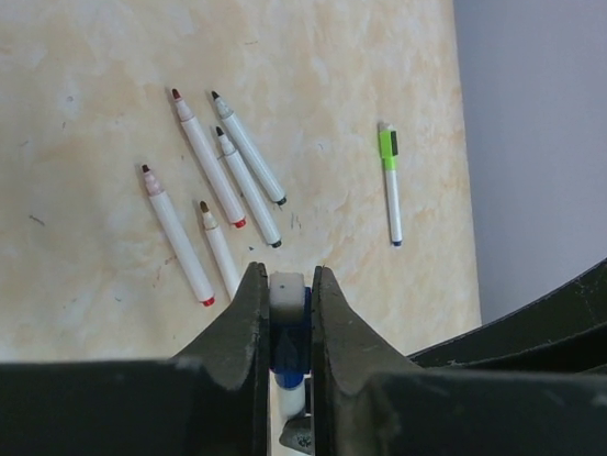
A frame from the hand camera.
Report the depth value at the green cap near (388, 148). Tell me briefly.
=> I'd say 16.6 inches.
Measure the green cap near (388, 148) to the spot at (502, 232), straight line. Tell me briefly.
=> Roughly 13.0 inches.
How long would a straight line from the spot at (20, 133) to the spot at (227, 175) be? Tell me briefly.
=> The distance is about 4.6 inches.
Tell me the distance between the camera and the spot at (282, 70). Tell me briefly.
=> 12.7 inches or so.
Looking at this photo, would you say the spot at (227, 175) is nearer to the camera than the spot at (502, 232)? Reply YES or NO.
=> YES
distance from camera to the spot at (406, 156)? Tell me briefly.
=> Depth: 18.6 inches.
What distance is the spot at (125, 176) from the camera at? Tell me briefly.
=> Close to 9.1 inches.
